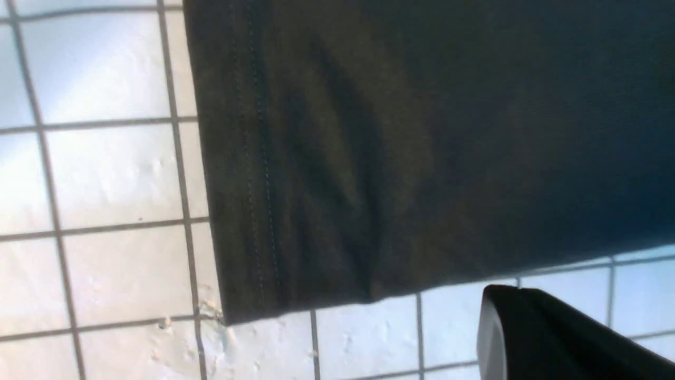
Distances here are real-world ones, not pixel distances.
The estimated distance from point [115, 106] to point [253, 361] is 4.6 inches.
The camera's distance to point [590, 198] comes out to 8.5 inches.
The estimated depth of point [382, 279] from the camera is 8.1 inches.
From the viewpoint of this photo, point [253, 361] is 8.1 inches away.
